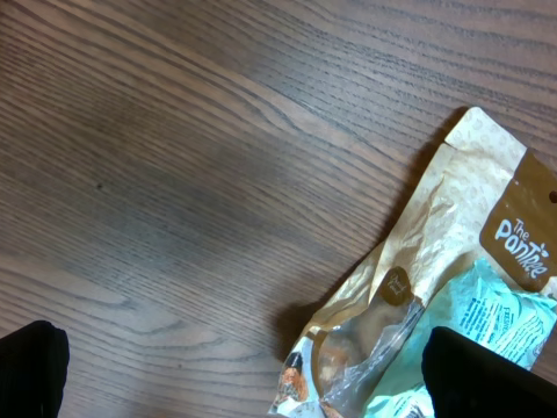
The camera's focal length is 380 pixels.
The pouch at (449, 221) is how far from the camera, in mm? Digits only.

207

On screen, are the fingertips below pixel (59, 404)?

no

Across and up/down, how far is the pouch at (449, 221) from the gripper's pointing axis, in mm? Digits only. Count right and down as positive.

[+116, +25]

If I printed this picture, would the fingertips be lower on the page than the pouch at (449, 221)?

yes

